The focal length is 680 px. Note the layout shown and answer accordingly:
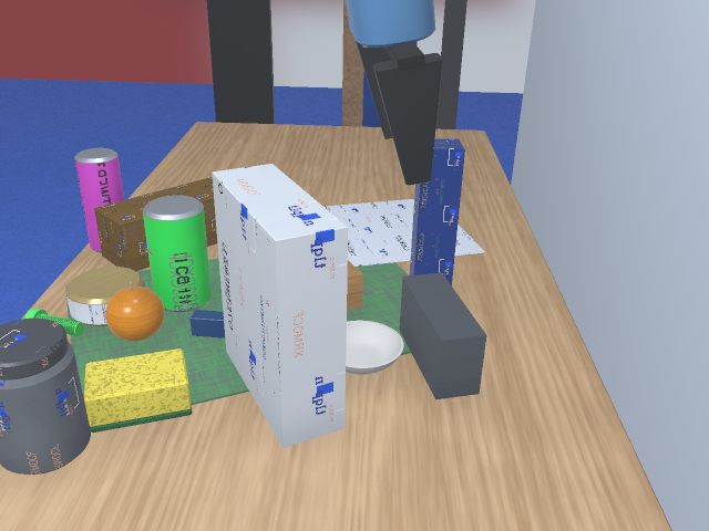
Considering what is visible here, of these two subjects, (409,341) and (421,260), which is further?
(421,260)

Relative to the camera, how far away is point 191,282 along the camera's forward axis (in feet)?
2.529

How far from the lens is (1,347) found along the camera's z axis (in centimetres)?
52.3

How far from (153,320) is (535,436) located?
39.9 centimetres

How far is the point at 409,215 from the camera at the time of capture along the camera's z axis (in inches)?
41.46

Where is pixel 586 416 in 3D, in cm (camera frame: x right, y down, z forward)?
(21.9, 14.3, 64.1)

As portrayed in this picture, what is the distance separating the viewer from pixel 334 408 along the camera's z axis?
0.598 meters

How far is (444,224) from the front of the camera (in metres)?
0.769

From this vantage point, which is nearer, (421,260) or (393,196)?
(421,260)

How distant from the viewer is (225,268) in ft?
2.133

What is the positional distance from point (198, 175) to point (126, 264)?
0.375m

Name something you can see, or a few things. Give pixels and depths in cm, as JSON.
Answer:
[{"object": "bowl", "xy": [371, 346], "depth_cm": 72.4}, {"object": "sponge", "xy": [136, 389], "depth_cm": 59.8}, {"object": "can", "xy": [177, 251], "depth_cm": 74.8}]

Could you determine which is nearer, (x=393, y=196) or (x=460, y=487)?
(x=460, y=487)

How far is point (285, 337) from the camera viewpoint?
0.540 m

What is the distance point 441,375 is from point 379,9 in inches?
15.23

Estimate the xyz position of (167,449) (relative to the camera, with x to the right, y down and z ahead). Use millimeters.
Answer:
(-162, 160, 590)

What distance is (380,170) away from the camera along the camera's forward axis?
1.239 metres

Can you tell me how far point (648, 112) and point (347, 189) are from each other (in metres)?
0.511
